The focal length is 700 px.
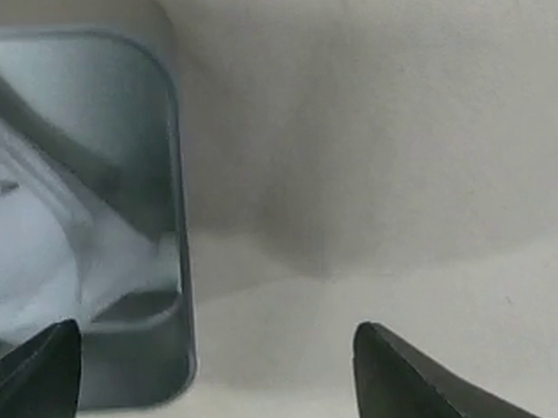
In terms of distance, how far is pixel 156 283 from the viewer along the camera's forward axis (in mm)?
166

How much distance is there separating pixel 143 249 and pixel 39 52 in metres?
0.05

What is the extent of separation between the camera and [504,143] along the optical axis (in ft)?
0.52

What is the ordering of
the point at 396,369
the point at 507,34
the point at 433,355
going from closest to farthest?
the point at 396,369 → the point at 507,34 → the point at 433,355

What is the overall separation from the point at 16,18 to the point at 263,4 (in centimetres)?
4.5

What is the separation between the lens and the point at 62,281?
160mm

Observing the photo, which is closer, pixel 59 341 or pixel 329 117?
pixel 59 341

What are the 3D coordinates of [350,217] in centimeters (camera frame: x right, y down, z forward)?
(1.6, 0.2, 16.3)

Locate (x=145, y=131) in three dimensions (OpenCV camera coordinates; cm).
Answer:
(-2.8, -1.6, 14.4)

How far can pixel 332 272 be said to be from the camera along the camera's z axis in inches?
6.75

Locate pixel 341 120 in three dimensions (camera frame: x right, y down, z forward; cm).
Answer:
(1.3, -1.8, 14.9)

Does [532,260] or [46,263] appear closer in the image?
[46,263]

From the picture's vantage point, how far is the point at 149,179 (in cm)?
15.0

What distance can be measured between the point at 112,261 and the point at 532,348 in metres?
0.12

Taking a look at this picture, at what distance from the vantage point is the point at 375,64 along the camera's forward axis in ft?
0.47

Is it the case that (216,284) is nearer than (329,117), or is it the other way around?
(329,117)

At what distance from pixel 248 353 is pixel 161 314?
0.03m

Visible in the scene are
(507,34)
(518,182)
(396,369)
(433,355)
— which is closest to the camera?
(396,369)

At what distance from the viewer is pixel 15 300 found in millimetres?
158

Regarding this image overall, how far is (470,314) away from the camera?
7.33 inches

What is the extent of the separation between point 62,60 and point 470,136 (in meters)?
0.09

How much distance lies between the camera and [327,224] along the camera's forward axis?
0.16 m
